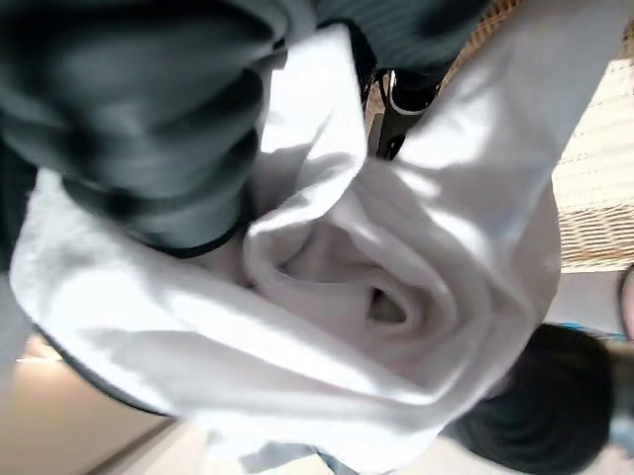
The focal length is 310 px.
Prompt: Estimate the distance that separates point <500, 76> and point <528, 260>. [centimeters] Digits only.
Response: 7.5

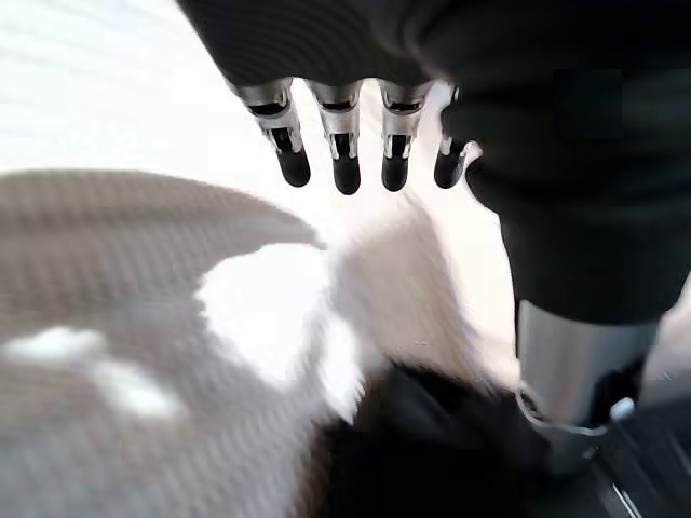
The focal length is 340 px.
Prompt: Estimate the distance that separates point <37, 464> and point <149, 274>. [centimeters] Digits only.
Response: 6.5

